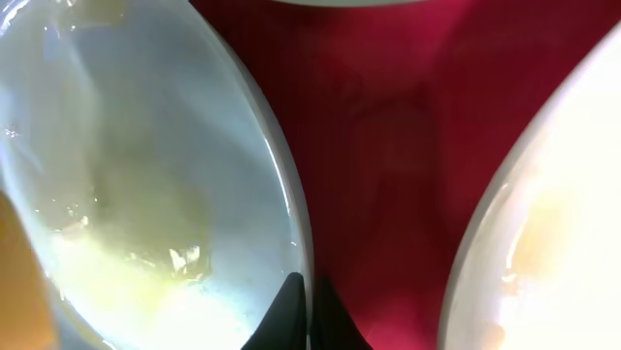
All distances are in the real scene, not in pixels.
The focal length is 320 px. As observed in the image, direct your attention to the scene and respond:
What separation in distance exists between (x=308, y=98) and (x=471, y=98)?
42 mm

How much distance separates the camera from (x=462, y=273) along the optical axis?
0.255ft

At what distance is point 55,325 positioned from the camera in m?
0.147

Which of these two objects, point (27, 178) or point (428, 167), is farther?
point (27, 178)

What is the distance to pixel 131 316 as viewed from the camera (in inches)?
5.24

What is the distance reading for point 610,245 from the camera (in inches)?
2.39

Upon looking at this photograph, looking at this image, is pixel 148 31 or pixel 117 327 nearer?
pixel 148 31

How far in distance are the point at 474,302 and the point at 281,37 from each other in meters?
0.086

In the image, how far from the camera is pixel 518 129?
0.230 feet

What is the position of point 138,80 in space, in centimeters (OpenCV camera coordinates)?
(-5.8, -3.2, 10.6)

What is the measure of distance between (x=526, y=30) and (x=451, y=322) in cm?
7.1

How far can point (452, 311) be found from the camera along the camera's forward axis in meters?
0.081

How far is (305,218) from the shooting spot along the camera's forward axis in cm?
9.6

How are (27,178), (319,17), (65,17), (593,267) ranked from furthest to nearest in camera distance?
(27,178), (65,17), (319,17), (593,267)

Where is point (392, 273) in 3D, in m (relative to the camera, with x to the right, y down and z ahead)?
(0.024, 0.028, 0.089)

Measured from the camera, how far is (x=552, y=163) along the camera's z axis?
0.198 ft

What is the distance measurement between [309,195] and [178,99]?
5.3 cm

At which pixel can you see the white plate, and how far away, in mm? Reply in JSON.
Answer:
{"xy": [553, 224], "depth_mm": 63}
